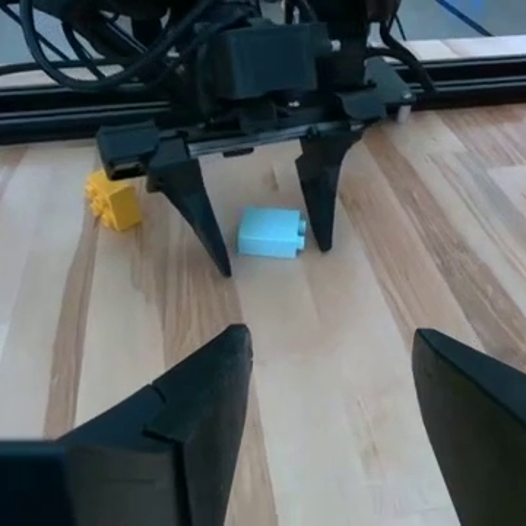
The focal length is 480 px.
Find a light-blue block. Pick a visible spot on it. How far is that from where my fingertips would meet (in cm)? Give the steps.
Where the fingertips would meet: at (334, 346), depth ≈ 10.9 cm
Light-blue block: at (273, 227), depth ≈ 31.6 cm
Forward = object depth − fingertip depth = 31.6 − 10.9 = 20.7 cm
Right of the fingertips ≈ -2.0 cm
Down from the fingertips ≈ -4.4 cm
Distance = √(forward² + right² + down²) = √(20.7² + (-2.0)² + (-4.4)²) = 21.3 cm
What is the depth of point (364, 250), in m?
0.32
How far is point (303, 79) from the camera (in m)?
0.25
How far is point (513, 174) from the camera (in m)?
0.39
